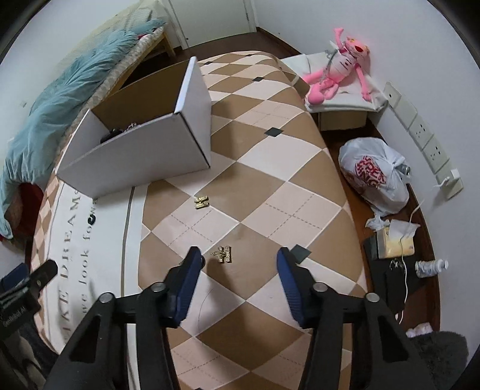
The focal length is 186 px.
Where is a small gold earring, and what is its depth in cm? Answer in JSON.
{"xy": [224, 254], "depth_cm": 13.6}
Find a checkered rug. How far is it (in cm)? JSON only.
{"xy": [270, 186], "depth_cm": 15.2}
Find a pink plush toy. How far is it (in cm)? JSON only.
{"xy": [339, 72], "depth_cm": 50.6}
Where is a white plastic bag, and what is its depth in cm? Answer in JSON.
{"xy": [375, 174], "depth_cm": 40.5}
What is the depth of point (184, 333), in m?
0.115
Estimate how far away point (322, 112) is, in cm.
53.7
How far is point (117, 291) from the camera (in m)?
0.139
